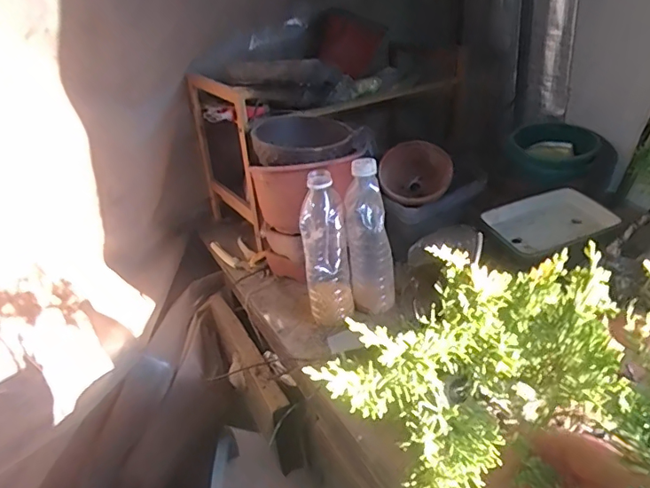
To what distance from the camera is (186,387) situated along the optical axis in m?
0.805

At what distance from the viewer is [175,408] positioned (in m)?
0.816

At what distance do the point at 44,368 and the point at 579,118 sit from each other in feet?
3.177

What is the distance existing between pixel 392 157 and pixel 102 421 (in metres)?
0.626

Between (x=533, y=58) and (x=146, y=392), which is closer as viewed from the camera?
(x=146, y=392)

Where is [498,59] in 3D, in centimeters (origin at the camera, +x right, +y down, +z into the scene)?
(34.6, -36.9, 100.2)

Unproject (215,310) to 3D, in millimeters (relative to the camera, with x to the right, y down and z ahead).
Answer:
(-193, 116, 884)

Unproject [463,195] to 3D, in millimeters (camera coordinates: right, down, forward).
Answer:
(205, -72, 746)

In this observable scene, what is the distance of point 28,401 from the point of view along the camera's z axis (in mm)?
645

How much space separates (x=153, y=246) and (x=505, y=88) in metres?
0.758

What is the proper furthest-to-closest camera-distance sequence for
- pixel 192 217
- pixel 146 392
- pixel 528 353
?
pixel 192 217 → pixel 146 392 → pixel 528 353

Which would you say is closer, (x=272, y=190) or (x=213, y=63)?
(x=272, y=190)

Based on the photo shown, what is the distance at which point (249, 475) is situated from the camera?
771 mm

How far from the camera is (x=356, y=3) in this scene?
3.669 feet

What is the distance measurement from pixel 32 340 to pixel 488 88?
0.924 metres

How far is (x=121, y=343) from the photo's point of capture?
2.473ft

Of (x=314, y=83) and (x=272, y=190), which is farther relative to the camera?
(x=314, y=83)

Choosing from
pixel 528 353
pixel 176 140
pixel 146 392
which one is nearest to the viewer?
pixel 528 353

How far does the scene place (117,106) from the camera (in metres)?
0.787

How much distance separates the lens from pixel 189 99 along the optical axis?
0.889 m

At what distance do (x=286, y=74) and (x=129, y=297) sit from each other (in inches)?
19.08

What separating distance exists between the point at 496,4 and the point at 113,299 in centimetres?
92.0

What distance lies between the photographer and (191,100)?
2.923ft
